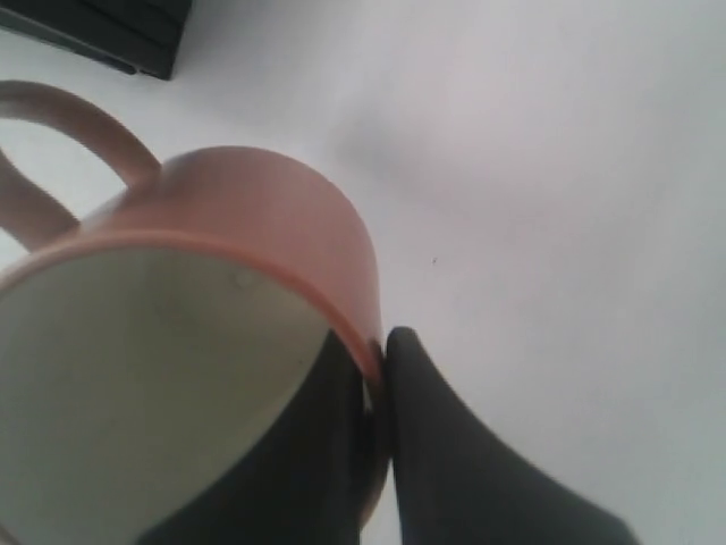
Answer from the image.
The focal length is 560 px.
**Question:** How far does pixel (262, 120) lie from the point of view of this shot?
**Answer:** 9.0 in

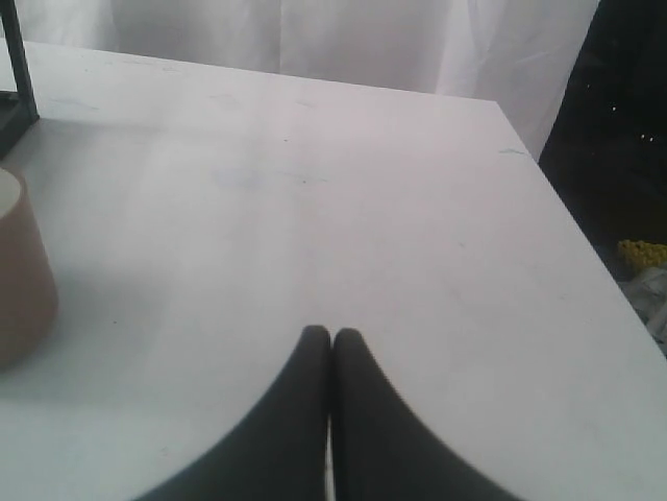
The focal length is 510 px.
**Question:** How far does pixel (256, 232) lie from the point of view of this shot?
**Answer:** 15.9 in

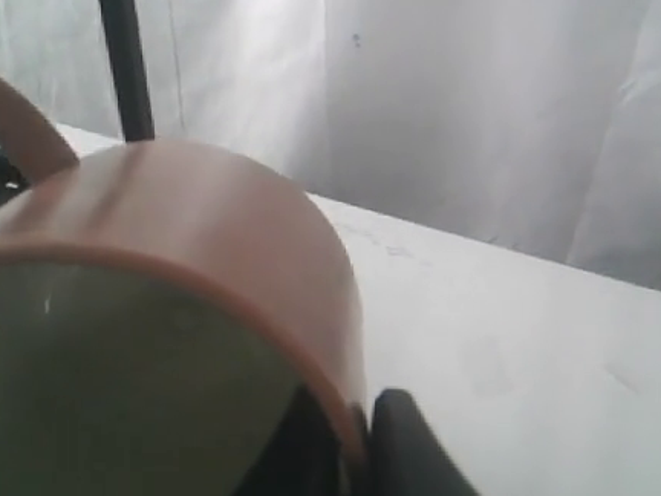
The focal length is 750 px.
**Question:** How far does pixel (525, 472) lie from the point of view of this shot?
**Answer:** 17.6 in

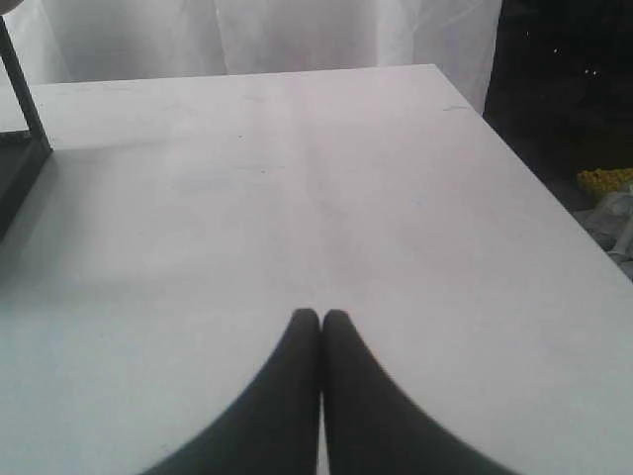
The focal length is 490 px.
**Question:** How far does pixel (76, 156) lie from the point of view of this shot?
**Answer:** 18.8 in

